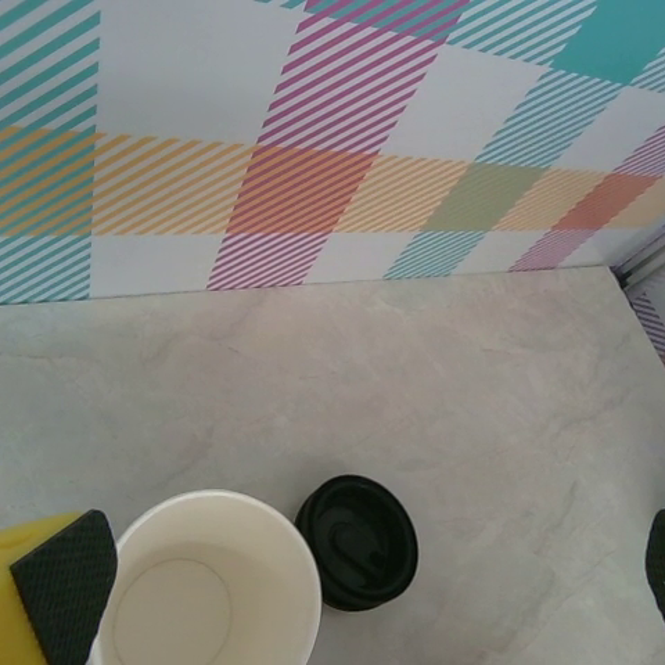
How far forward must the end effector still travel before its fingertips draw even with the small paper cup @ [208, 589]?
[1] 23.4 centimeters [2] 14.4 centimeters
[2] 14.4 centimeters
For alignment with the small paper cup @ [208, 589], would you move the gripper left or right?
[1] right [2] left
[2] left
